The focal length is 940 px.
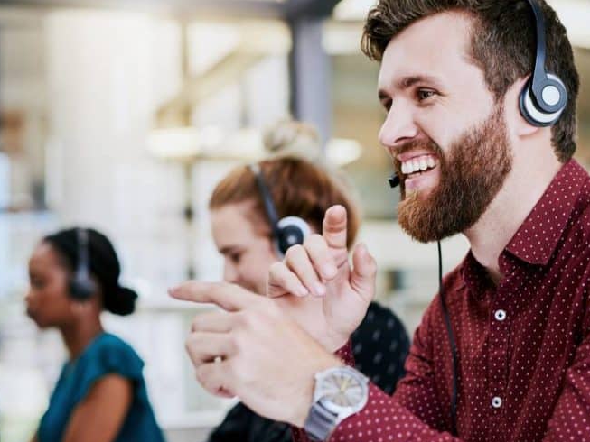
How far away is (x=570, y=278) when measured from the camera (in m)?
1.10

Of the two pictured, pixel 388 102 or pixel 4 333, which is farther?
pixel 4 333

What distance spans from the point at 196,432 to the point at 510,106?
2607 millimetres

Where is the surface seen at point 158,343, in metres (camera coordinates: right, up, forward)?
(-0.56, -0.51, 3.92)

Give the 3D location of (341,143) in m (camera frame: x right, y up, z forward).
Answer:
(0.16, 0.26, 3.21)

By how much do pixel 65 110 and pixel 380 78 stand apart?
3.61m

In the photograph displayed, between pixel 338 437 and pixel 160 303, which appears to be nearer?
pixel 338 437

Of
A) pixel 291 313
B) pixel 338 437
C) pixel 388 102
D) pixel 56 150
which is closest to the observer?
pixel 338 437

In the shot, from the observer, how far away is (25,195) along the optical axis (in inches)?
177

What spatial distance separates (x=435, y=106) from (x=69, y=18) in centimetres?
335

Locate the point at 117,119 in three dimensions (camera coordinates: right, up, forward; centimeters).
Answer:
(-83, 47, 445)

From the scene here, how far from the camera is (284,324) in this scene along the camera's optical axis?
0.83 metres

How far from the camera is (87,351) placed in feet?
7.98

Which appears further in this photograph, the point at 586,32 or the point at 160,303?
the point at 160,303

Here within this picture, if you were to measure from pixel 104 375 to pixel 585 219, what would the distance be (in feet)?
4.96

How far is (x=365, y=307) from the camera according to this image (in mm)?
1108

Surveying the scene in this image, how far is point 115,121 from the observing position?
175 inches

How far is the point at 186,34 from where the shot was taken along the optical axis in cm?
407

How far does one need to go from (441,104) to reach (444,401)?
435 mm

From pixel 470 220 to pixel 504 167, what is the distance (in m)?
0.08

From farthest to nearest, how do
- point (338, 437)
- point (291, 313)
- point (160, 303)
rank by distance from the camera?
point (160, 303)
point (291, 313)
point (338, 437)

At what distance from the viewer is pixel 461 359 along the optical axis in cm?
131

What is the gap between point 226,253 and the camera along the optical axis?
191cm
